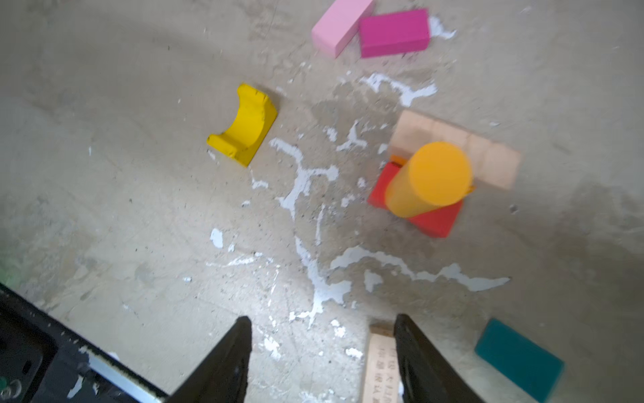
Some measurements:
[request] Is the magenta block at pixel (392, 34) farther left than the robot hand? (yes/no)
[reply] No
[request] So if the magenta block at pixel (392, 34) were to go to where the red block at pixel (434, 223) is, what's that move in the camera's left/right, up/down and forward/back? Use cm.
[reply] Right by 1.7 centimeters, down by 15.4 centimeters, back by 4.1 centimeters
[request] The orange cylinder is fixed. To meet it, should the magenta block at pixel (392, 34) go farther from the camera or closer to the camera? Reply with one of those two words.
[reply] Closer
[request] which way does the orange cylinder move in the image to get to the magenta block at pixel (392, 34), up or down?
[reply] Up
